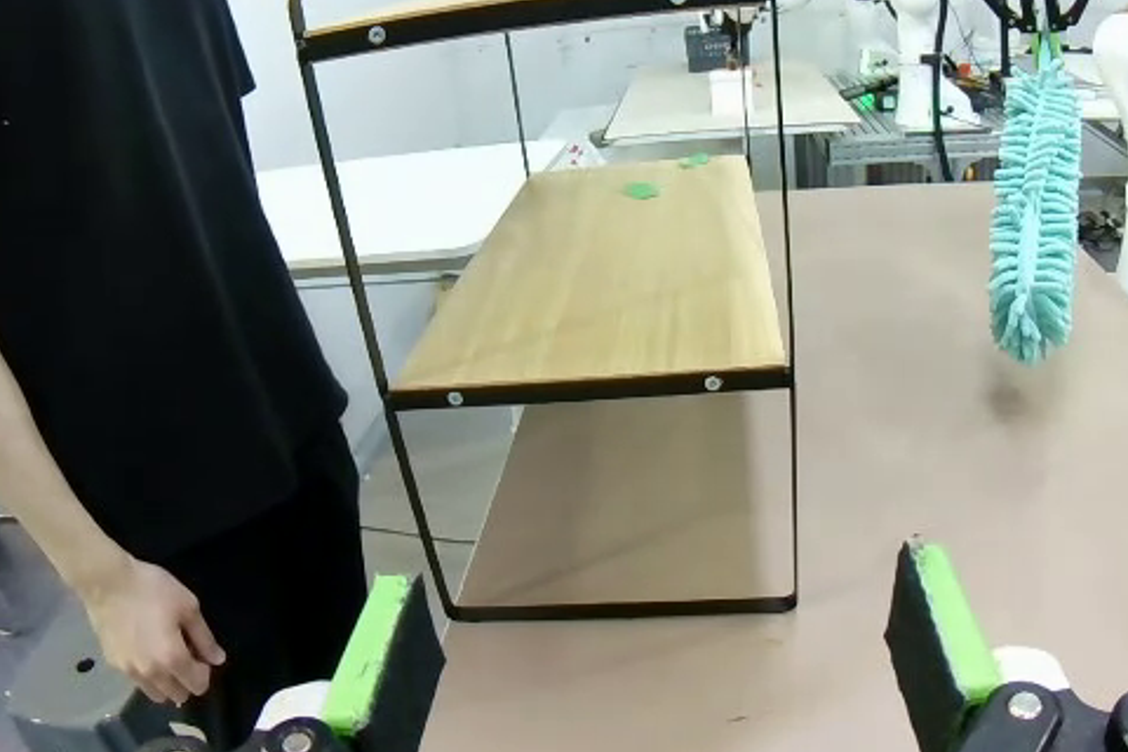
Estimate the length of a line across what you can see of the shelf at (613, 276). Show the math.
Physical span ≈ 19.8 cm
Opposite edges: (446, 291), (767, 263)
Apparent span = √((767 - 446)² + (291 - 263)²) = 322 px
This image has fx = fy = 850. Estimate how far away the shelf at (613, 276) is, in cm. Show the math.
Distance = focal length × physical span / apparent span = 850 × 19.8 / 322 = 52.3 cm
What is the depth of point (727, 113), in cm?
197.8
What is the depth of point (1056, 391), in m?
0.62
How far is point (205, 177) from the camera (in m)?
0.62
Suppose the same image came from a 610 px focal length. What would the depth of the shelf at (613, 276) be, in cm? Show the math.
Distance = focal length × physical span / apparent span = 610 × 19.8 / 322 = 37.5 cm
